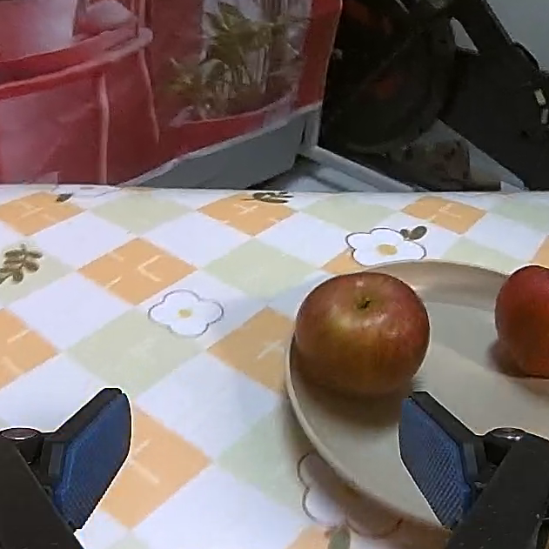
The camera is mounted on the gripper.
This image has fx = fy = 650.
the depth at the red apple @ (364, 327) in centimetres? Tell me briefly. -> Along the camera's viewing axis, the red apple @ (364, 327) is 30cm out.
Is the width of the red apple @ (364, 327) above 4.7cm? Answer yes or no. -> yes
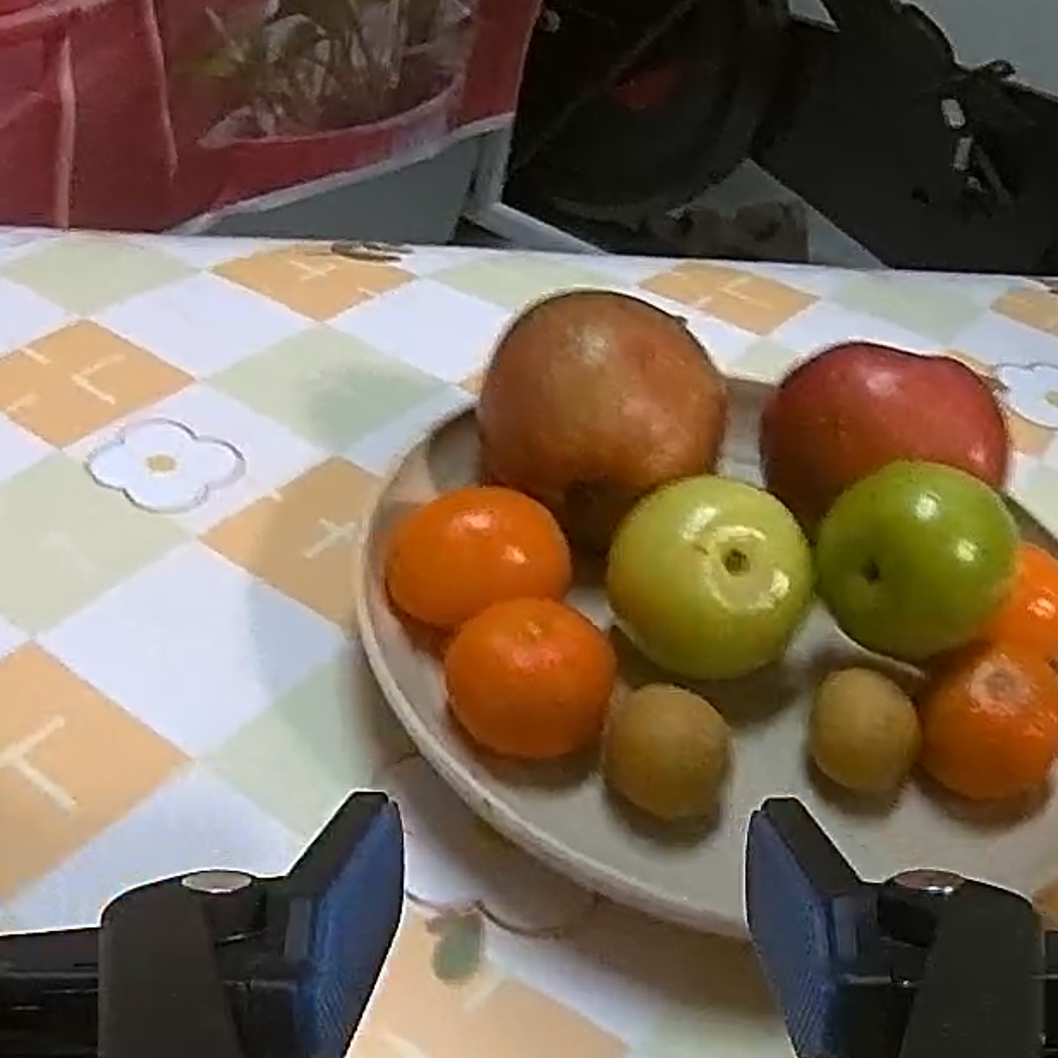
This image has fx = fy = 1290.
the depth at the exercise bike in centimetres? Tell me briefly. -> Along the camera's viewing axis, the exercise bike is 133cm out.
